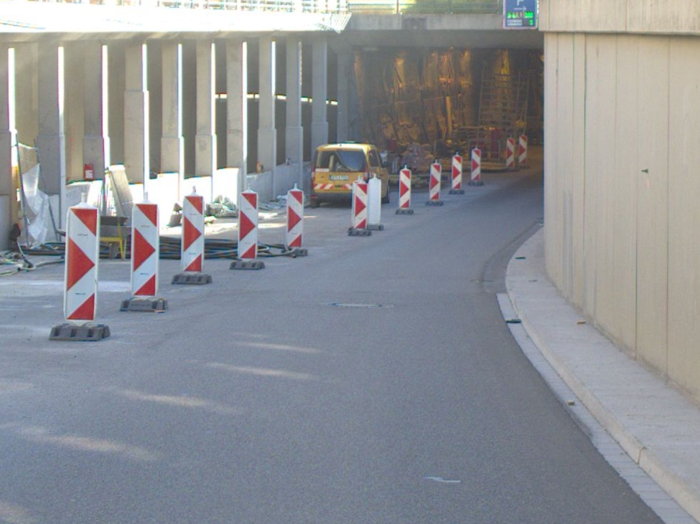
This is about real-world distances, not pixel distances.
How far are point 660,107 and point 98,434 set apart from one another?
595 cm

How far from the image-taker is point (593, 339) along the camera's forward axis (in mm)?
21682

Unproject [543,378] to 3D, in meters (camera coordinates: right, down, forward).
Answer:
(1.48, 0.88, 18.87)

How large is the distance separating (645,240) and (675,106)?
233cm

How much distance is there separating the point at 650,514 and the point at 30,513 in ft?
9.19

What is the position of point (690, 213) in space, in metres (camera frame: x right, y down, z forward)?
(2.30, -0.33, 16.71)

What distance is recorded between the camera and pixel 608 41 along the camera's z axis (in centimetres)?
2454

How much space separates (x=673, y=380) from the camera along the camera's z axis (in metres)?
17.4

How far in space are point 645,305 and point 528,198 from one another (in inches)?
2122

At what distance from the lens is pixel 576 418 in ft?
51.3

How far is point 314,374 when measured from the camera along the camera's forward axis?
18911 millimetres

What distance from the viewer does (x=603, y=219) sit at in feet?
82.2

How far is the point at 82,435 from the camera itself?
14259 mm

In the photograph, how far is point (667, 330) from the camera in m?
18.1

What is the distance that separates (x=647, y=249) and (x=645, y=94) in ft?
4.41

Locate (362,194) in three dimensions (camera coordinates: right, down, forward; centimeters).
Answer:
(34, -186, 6792)

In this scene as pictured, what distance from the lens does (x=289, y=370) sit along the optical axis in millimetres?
19205
